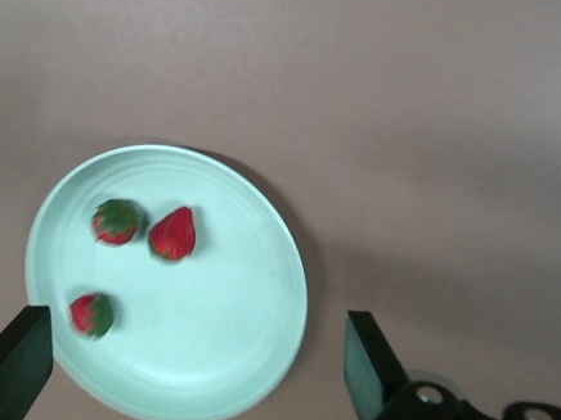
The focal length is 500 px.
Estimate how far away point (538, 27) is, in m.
0.287
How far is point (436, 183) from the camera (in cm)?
31.2
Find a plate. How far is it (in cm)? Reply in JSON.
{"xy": [239, 338], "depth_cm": 34.9}
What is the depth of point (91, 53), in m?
0.348
